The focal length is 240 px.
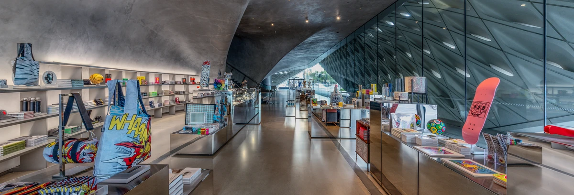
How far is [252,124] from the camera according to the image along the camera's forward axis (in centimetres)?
858

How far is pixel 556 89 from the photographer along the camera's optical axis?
13.1ft

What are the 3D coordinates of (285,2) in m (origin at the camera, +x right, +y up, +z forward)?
(-0.06, 3.26, 8.03)

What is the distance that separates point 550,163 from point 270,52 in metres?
14.9

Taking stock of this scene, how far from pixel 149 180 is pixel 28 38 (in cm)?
533

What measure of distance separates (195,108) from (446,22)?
6648 millimetres

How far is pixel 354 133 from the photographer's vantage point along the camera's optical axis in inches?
264

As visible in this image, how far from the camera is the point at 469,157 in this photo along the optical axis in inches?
88.4

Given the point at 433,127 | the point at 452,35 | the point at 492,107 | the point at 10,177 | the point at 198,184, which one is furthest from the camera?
the point at 492,107

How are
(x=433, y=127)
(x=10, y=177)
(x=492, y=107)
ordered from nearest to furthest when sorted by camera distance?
(x=433, y=127) < (x=10, y=177) < (x=492, y=107)

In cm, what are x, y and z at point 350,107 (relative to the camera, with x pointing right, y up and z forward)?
(184, -29, 684)

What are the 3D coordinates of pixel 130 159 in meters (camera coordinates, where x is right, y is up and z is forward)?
(-0.83, -0.33, 1.24)

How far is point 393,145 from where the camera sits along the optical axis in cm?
293

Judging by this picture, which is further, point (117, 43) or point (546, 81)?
point (117, 43)

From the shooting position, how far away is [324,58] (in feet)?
65.0

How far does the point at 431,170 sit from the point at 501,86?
23.9 feet

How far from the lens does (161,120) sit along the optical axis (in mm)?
9633

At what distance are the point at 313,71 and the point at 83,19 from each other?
19039mm

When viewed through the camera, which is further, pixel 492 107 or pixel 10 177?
pixel 492 107

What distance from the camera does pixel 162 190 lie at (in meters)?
1.48

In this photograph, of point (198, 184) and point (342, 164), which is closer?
point (198, 184)

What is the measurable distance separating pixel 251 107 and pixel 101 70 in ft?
15.5

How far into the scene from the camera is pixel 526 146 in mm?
1260
